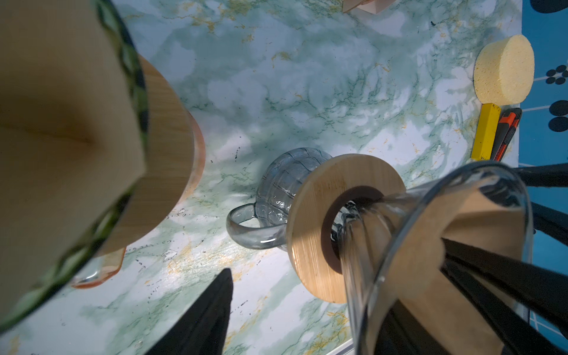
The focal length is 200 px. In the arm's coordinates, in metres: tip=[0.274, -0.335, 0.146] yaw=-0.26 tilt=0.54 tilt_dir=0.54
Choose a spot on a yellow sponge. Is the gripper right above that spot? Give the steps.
Yellow sponge: pixel (503, 72)
Where the gripper would land: (247, 204)
Error right in the image ≈ 0.386 m
Error up in the image ≈ 0.166 m
Image right, in the arm's axes = (cos(yaw), sin(yaw)) = (cos(-0.26), sin(-0.26)) = (0.966, -0.257)
Image up, in the arm's axes = (-sin(yaw), cos(yaw)) = (0.257, 0.966)
Move = error right × image right + error up × image up = 0.386 × (0.966, -0.257) + 0.166 × (0.257, 0.966) = (0.416, 0.061) m
Target = tip + move = (0.274, -0.335) + (0.416, 0.061) = (0.690, -0.274) m
Length of the move = √(0.416² + 0.061²) = 0.420 m
Lined up (within 0.02 m)? 0.420 ≥ 0.02, so no
